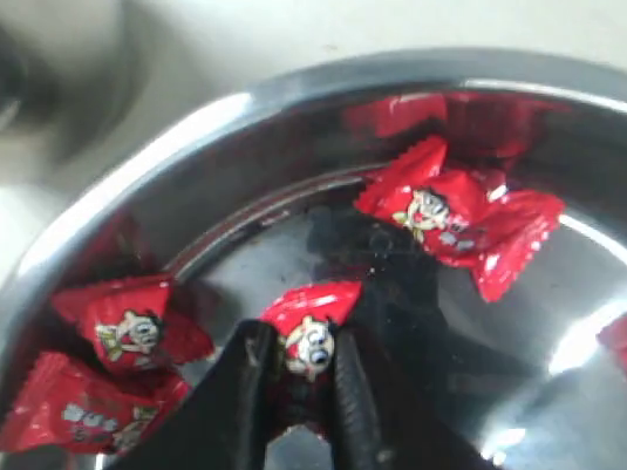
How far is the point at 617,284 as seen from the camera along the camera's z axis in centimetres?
14.6

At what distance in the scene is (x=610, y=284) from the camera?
0.146m

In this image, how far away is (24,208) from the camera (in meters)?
0.166

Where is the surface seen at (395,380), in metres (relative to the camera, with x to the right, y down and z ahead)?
(0.013, 0.023, 0.093)

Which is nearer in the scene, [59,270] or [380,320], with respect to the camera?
[59,270]

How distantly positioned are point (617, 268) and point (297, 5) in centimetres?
10.6

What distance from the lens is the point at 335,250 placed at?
153 mm

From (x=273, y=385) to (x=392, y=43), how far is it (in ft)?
0.301

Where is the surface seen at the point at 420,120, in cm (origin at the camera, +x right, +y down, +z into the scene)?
(2.4, -2.6, 12.8)

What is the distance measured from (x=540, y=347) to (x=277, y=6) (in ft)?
0.368

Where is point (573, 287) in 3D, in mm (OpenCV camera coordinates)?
(65, 13, 148)

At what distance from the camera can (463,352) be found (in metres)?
0.152

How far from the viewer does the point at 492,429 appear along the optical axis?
0.501 feet

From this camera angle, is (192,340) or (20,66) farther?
(192,340)

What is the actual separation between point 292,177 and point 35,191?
7.7 cm

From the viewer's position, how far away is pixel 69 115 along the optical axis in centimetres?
13.5

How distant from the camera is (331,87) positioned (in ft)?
0.386

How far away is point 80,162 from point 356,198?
3.11 inches

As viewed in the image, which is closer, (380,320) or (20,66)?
(20,66)

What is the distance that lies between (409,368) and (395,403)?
0.071m

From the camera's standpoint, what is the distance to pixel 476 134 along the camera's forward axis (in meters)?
0.132

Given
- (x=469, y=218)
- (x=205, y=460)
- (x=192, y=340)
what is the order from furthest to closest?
(x=192, y=340), (x=469, y=218), (x=205, y=460)

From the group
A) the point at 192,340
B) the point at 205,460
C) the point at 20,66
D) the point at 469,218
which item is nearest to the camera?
the point at 205,460
